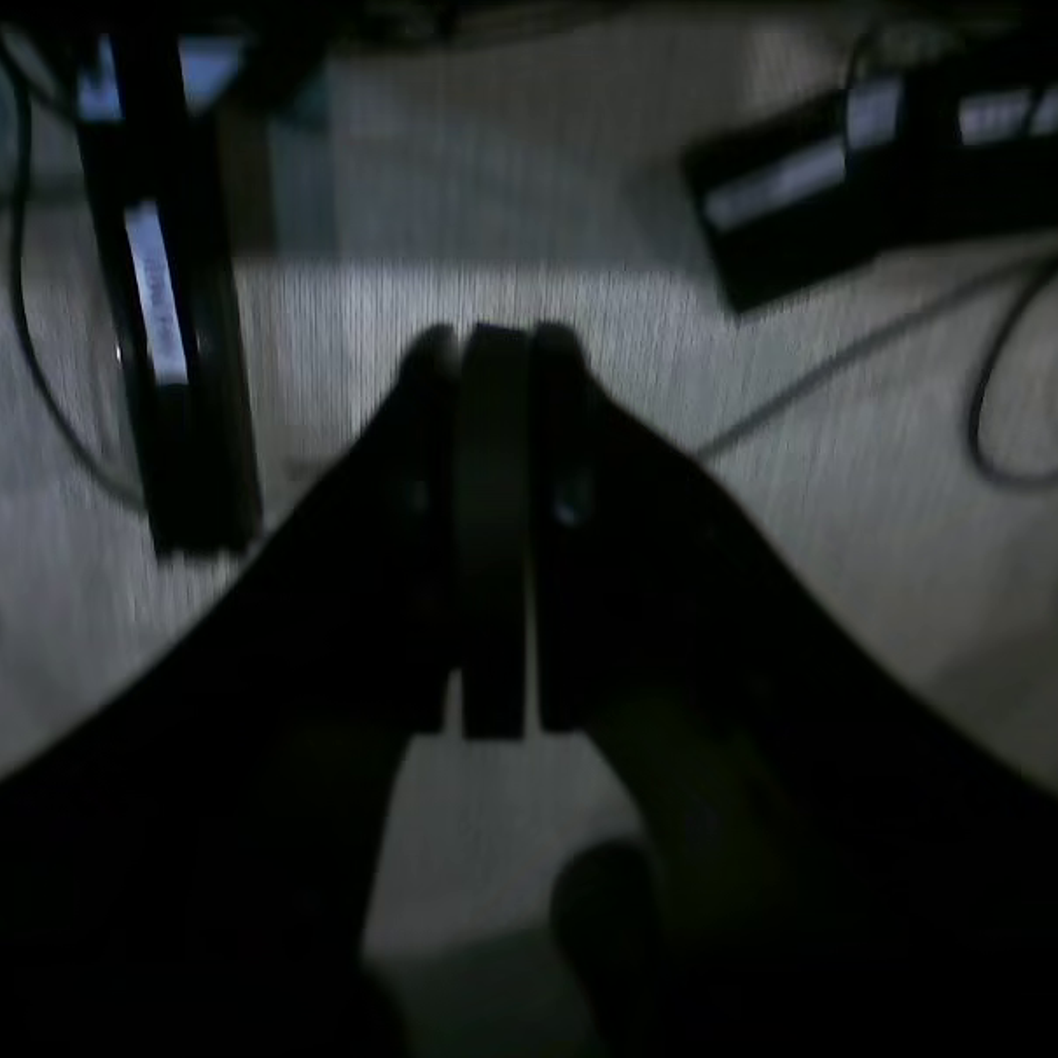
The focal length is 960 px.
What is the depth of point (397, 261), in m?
0.57
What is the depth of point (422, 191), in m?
0.55
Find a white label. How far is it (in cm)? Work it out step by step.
Location: (142, 222)
Edges: (140, 205), (172, 381)
Size in pixels = √((172 - 140)² + (381 - 205)²) = 179 px
Real size ≈ 9.1 cm
Depth = focal length · real size / size in pixels = 960 · 9.1 / 179 = 48.8 cm
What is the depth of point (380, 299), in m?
0.57
